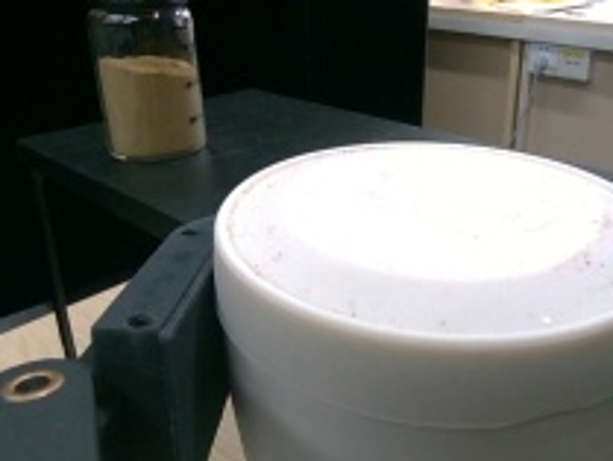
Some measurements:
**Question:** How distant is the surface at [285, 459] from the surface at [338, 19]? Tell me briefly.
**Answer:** It comes to 157.4 centimeters.

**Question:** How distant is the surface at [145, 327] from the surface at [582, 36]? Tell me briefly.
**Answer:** It comes to 165.5 centimeters.

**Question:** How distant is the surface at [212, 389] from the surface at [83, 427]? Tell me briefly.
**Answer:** It comes to 2.5 centimeters.

